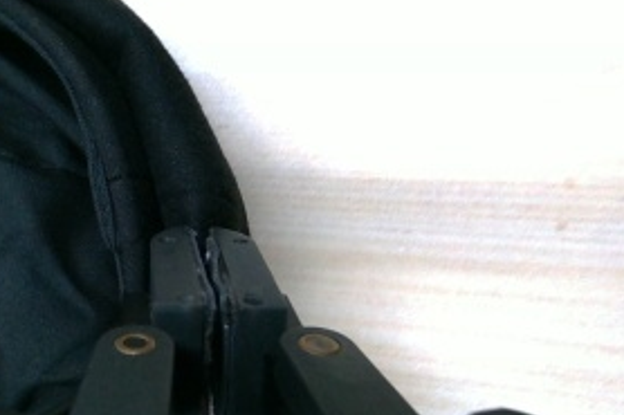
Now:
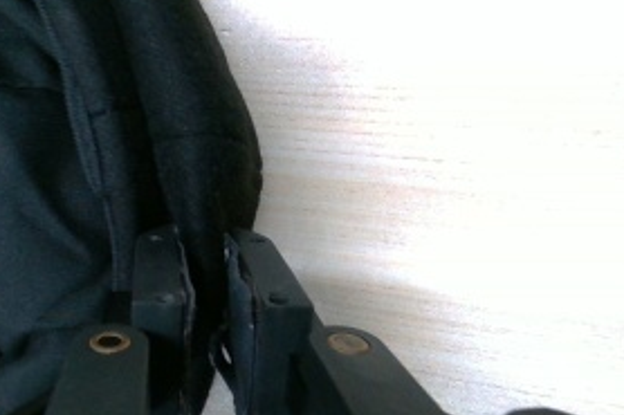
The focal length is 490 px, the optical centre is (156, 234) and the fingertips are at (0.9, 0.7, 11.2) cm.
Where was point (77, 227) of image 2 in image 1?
[85, 288]
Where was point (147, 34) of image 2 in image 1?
[158, 117]
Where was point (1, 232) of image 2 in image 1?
[17, 289]
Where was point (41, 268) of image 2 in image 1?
[51, 323]
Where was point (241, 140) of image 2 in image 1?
[232, 201]
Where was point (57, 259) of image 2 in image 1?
[65, 315]
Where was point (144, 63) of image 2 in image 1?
[156, 139]
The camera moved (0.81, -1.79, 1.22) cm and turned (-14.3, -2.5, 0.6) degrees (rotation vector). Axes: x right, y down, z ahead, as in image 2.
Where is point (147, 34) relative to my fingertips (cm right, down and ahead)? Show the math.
Same point in image 1: (158, 117)
Lens distortion: small
Corrected for the turn = (158, 117) rotated by (14.3, 2.5, -0.6) degrees = (179, -24)
Disparity in y = -24 − 34 = -58 px
Pixels from centre = -24 − 234 = -258 px
Depth = (focal length × move down − pixels from centre × move ahead) ÷ disparity = (490 × (-1.79) − (-258) × 1.22) ÷ (-58) = (-877.1 − (-314.76)) ÷ (-58) = -562.34 ÷ (-58) = 9.7 cm
Right of the camera = (x − centre x) × depth ÷ focal length = (147 − 156) × 9.7 ÷ 490 = -0.2 cm
Down from the camera = (y − centre y) × depth ÷ focal length = (34 − 234) × 9.7 ÷ 490 = -4.0 cm
Offset = (right, down, depth) − fingertips = (-0.2, -4.0, 9.7) − (0.9, 0.7, 11.2) = (-1.1, -4.7, -1.5) cm
Would closing now pinch that exact spot? no
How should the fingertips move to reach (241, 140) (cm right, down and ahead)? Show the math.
Same point in image 1: (232, 201)
Lens distortion: small
Corrected for the turn = (232, 201) rotated by (14.3, 2.5, -0.6) degrees = (258, 72)
Disparity in y = 72 − 140 = -68 px
Pixels from centre = 72 − 234 = -162 px
Depth = (focal length × move down − pixels from centre × move ahead) ÷ disparity = (490 × (-1.79) − (-162) × 1.22) ÷ (-68) = (-877.1 − (-197.64)) ÷ (-68) = -679.46 ÷ (-68) = 10.0 cm
Right of the camera = (x − centre x) × depth ÷ focal length = (241 − 156) × 10.0 ÷ 490 = 1.7 cm
Down from the camera = (y − centre y) × depth ÷ focal length = (140 − 234) × 10.0 ÷ 490 = -1.9 cm
Offset = (right, down, depth) − fingertips = (1.7, -1.9, 10.0) − (0.9, 0.7, 11.2) = (0.8, -2.6, -1.2) cm
Would closing now pinch that exact spot? no
